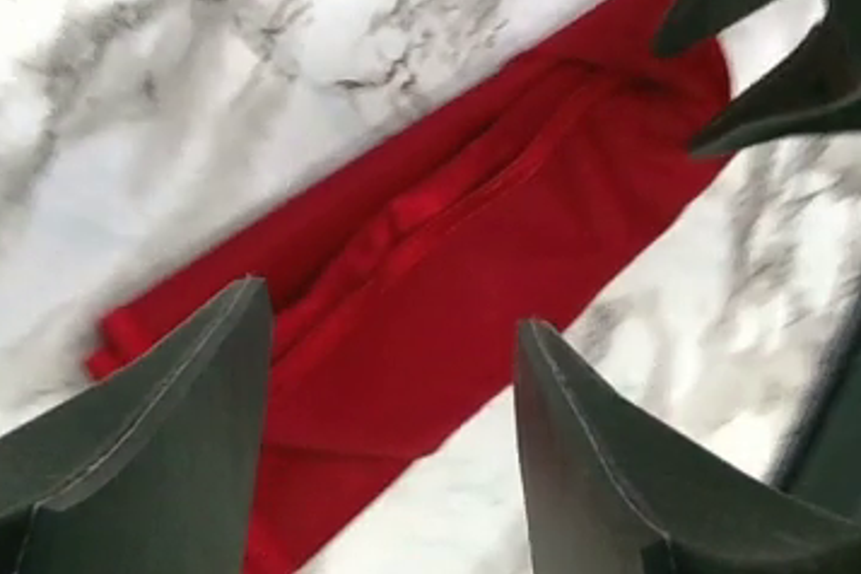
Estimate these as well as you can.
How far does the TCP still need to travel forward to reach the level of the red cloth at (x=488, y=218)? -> 11.7 cm.
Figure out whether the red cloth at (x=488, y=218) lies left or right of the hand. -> Right.
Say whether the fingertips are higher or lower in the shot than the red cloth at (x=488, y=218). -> Lower.
